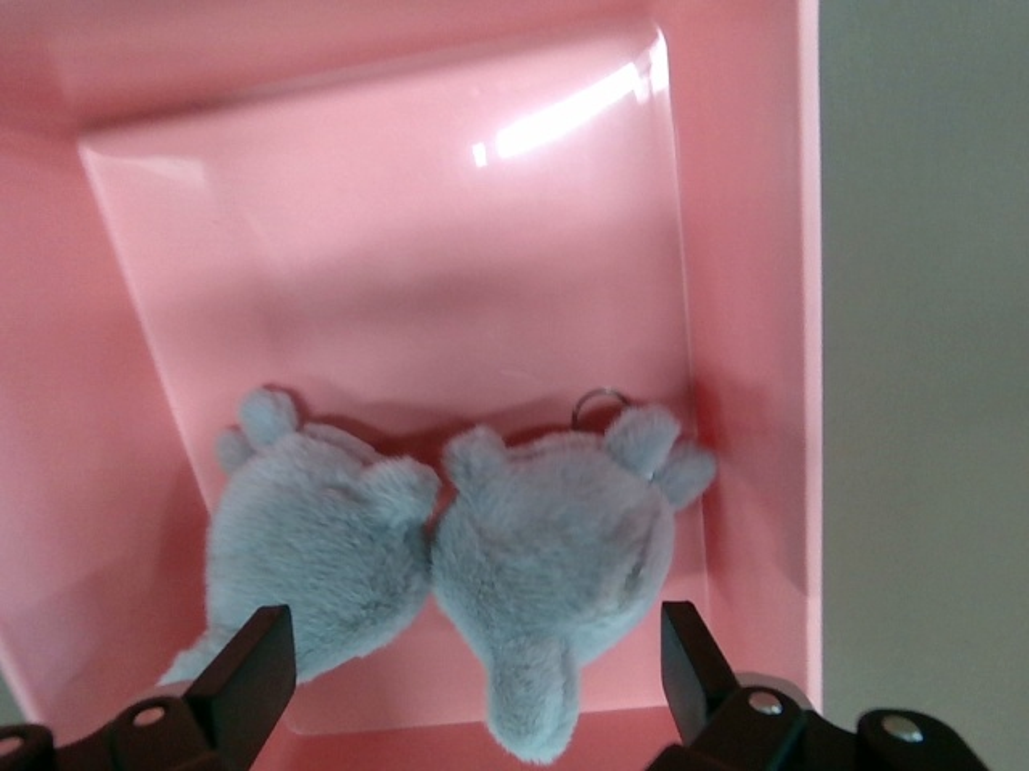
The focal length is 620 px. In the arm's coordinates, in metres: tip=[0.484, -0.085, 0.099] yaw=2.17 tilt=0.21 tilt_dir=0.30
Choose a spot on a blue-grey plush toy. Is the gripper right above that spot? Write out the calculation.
Blue-grey plush toy: at (555, 537)
Where the gripper would land: (494, 514)
Error right in the image: about 0.022 m
Error up in the image: about -0.004 m
Image right, in the arm's axes = (cos(yaw), sin(yaw)) = (cos(2.17), sin(2.17)) = (-0.564, 0.826)
Image up, in the arm's axes = (-sin(yaw), cos(yaw)) = (-0.826, -0.564)
Move = error right * image right + error up * image up = 0.022 * (-0.564, 0.826) + (-0.004) * (-0.826, -0.564) = (-0.009, 0.020) m
Target = tip + move = (0.484, -0.085) + (-0.009, 0.020) = (0.475, -0.065) m
Length of the move = sqrt((-0.009)^2 + 0.020^2) = 0.022 m
Lined up (within 0.02 m)? 0.022 >= 0.02, so no
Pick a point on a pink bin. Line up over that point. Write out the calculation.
Pink bin: at (438, 217)
Where the gripper would land: (494, 514)
Error right in the image: about -0.022 m
Error up in the image: about 0.096 m
Image right, in the arm's axes = (cos(yaw), sin(yaw)) = (cos(2.17), sin(2.17)) = (-0.564, 0.826)
Image up, in the arm's axes = (-sin(yaw), cos(yaw)) = (-0.826, -0.564)
Move = error right * image right + error up * image up = -0.022 * (-0.564, 0.826) + 0.096 * (-0.826, -0.564) = (-0.067, -0.072) m
Target = tip + move = (0.484, -0.085) + (-0.067, -0.072) = (0.417, -0.157) m
Length of the move = sqrt((-0.067)^2 + (-0.072)^2) = 0.098 m
Lined up already (within 0.02 m)? 0.098 >= 0.02, so no
